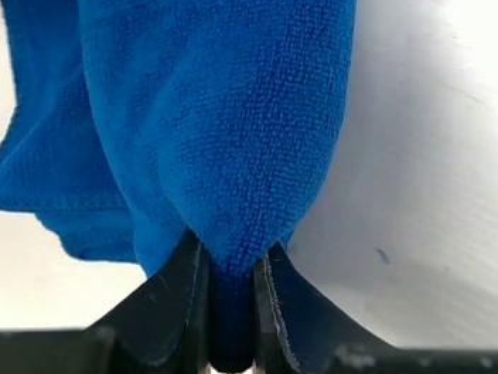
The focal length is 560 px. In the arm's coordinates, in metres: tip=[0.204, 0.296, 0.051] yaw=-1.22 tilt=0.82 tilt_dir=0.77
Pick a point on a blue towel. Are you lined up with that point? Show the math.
Blue towel: pixel (180, 20)
Where the gripper would land, going straight down: (283, 209)
Offset right in the picture ≈ -0.010 m
Offset up in the picture ≈ 0.057 m
Picture right, in the arm's axes = (cos(yaw), sin(yaw)) = (cos(-1.22), sin(-1.22)) = (0.344, -0.939)
Picture up, in the arm's axes = (-sin(yaw), cos(yaw)) = (0.939, 0.344)
Move = offset right × picture right + offset up × picture up = -0.010 × (0.344, -0.939) + 0.057 × (0.939, 0.344) = (0.050, 0.029) m
New position = tip + move = (0.204, 0.296) + (0.050, 0.029) = (0.254, 0.325) m
Length of the move = √(0.050² + 0.029²) = 0.058 m
Lined up (within 0.02 m)? 0.058 ≥ 0.02, so no
